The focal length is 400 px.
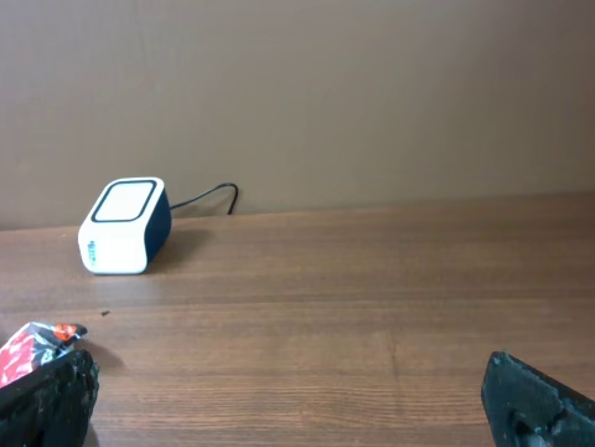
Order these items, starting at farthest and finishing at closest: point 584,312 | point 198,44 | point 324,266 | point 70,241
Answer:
1. point 70,241
2. point 198,44
3. point 324,266
4. point 584,312

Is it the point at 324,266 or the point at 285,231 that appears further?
the point at 285,231

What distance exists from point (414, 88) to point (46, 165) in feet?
1.886

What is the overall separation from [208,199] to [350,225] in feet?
0.760

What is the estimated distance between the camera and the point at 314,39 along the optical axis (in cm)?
53.7

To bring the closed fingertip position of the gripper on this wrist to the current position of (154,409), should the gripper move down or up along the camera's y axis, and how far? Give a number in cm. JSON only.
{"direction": "down", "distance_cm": 11.3}

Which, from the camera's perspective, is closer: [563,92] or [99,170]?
[563,92]

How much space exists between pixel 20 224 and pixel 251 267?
1.501 ft

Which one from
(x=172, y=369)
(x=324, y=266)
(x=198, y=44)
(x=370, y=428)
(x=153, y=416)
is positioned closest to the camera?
(x=370, y=428)

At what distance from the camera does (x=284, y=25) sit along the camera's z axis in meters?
0.530

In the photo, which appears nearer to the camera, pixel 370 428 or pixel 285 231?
pixel 370 428

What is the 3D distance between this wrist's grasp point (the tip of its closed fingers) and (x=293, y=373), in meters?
0.262

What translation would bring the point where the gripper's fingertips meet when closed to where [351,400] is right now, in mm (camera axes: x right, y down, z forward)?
(43, 102, 215)

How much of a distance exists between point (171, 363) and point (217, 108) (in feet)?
1.205

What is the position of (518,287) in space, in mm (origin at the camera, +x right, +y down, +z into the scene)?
(231, 67, 422)

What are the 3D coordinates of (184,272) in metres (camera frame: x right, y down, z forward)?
(-0.142, 0.061, 0.501)

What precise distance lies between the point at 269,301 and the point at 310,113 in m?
0.287

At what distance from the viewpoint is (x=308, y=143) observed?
1.971 feet

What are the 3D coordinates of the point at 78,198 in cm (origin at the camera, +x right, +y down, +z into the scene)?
(-36.0, -4.2, 65.2)

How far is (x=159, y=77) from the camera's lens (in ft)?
1.853

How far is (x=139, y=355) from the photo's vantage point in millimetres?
371

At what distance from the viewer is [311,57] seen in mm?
547

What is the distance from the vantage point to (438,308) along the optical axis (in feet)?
1.314

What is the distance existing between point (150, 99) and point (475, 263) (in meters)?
0.489

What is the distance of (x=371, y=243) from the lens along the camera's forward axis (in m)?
0.527

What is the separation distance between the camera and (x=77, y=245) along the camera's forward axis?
59.1 cm

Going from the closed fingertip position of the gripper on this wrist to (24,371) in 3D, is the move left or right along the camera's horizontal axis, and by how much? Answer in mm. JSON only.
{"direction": "left", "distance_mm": 222}
